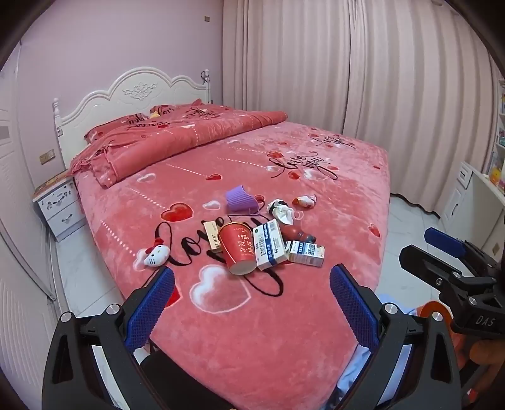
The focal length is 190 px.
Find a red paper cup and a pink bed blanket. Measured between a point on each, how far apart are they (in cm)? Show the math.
Red paper cup: at (235, 235), depth ≈ 34.5 cm
Pink bed blanket: at (269, 339), depth ≈ 24.4 cm
Difference in the image plane ≈ 15.6 cm
Depth difference = 34.5 - 24.4 = 10.1 cm
Distance = √(difference in the image plane² + depth difference²) = √(15.6² + 10.1²) = 18.6 cm
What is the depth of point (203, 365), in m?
0.213
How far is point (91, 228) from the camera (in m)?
0.515
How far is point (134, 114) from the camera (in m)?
1.490
